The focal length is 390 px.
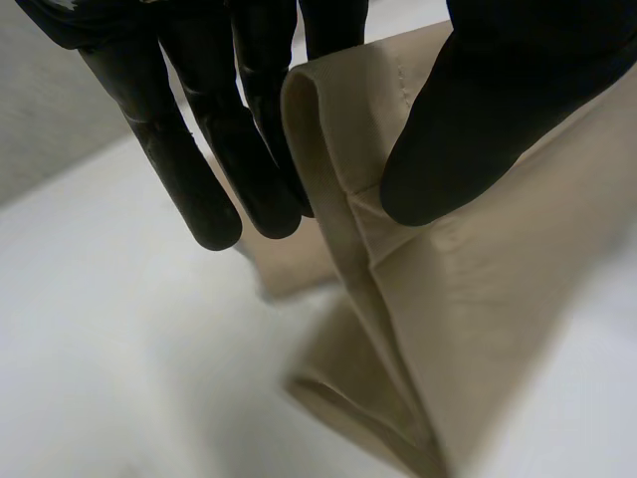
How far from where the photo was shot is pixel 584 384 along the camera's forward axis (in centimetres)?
20.3
